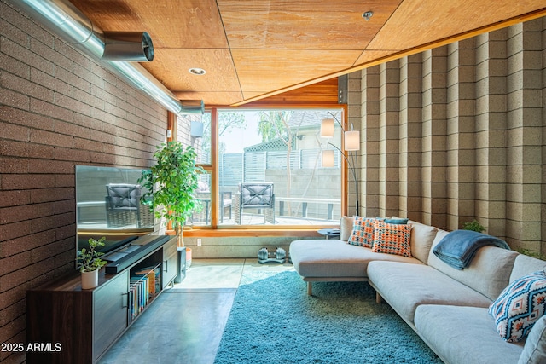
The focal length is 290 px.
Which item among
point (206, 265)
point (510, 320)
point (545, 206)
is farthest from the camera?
point (206, 265)

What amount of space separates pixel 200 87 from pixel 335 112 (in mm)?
2138

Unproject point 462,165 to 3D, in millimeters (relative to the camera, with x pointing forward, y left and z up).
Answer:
(3373, -2202, 188)

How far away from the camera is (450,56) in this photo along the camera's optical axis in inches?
138

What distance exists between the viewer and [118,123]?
2.91 meters

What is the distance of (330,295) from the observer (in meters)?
3.00

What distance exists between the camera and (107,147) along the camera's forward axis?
2.69 m

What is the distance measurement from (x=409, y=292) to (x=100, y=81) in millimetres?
3103

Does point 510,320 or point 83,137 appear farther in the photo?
point 83,137

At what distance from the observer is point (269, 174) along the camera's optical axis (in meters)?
4.78

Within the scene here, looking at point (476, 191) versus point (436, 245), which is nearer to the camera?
point (436, 245)

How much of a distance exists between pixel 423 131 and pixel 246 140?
100 inches

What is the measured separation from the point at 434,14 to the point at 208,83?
93.3 inches

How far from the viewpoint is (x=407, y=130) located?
3834 millimetres

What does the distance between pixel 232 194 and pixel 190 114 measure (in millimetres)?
1386

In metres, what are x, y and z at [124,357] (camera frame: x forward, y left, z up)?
(2.01, 1.03, -1.21)

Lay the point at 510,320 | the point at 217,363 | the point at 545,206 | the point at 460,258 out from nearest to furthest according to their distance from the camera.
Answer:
the point at 510,320, the point at 217,363, the point at 460,258, the point at 545,206

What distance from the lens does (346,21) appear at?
203cm

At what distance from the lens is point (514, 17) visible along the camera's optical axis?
2039 mm

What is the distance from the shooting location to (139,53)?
2.07m

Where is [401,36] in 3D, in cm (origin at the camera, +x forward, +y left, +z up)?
(228, -101, 114)

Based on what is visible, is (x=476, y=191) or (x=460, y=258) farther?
(x=476, y=191)

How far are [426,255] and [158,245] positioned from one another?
267 cm
